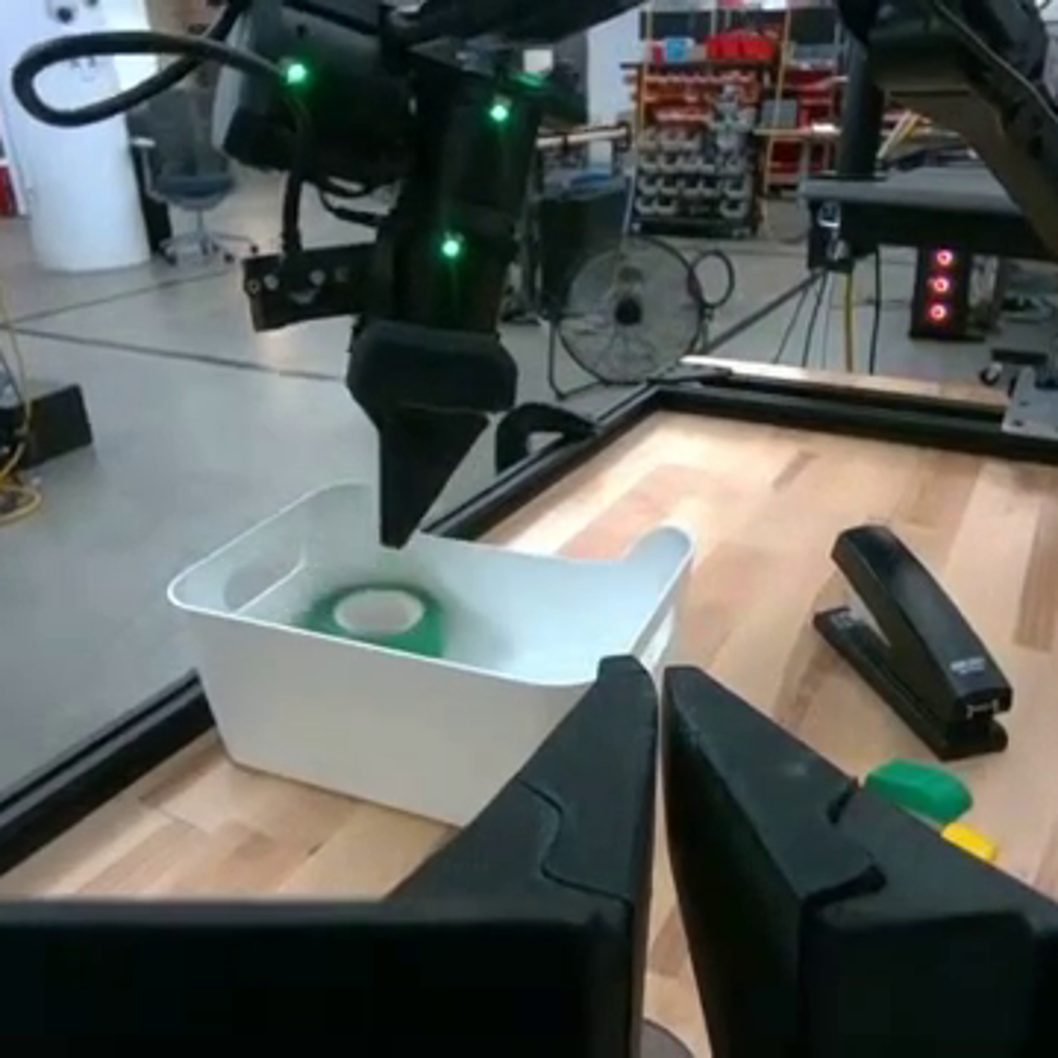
[request] Does the left half of the photo contain more or less of the black stapler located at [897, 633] than the right half?
[reply] Less
[request] Which way must the camera pan, left or right, for the black stapler to leave the frame without ever passing the middle?
[reply] Left
